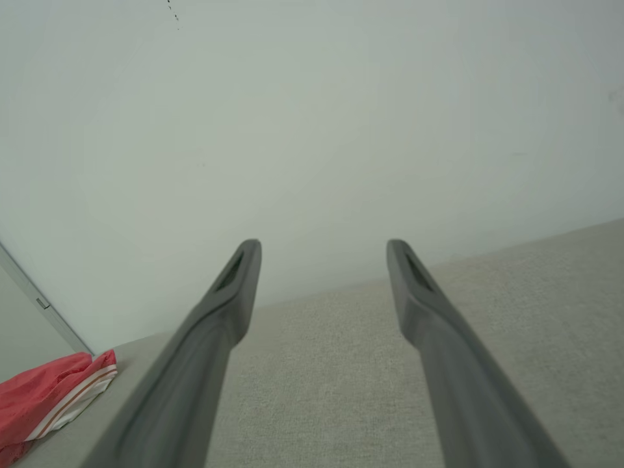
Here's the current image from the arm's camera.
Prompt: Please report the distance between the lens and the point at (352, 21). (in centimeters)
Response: 48 centimeters.

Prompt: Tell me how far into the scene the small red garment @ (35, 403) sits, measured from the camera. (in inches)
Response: It's about 17 inches away.

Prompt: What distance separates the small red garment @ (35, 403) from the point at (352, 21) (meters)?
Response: 0.72 meters or so.

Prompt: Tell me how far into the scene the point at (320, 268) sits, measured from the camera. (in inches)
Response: It's about 26 inches away.

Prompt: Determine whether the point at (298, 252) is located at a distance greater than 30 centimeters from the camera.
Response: yes

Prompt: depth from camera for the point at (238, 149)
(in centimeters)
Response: 60 centimeters, roughly.

